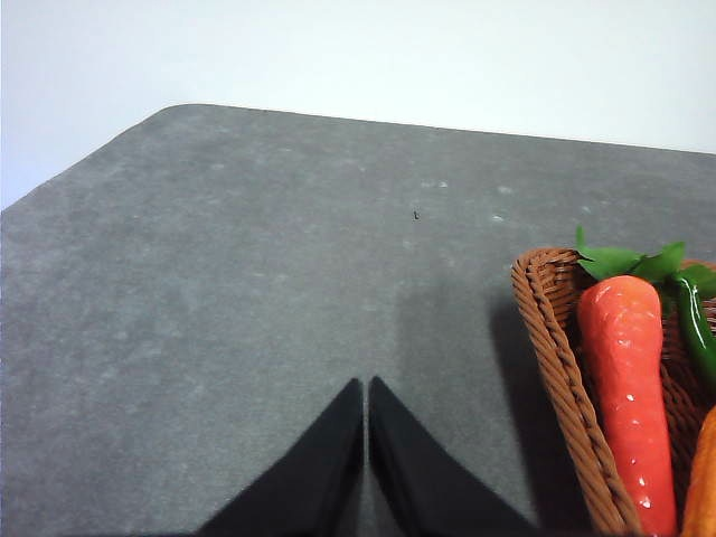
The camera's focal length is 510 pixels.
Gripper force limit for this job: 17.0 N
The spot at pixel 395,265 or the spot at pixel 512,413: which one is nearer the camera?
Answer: The spot at pixel 512,413
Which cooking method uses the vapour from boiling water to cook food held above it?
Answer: Steaming
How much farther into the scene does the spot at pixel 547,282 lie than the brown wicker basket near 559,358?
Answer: 7.3 centimeters
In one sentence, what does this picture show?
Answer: A wicker basket holding red, orange and green vegetable-like items sits at the right of a mostly bare grey surface, with dark gripper fingertips at the bottom.
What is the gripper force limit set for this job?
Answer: 17.0 N
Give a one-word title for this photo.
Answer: Basket
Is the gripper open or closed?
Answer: Closed, or nearly so
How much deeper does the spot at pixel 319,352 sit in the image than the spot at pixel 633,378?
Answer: 7.2 centimeters
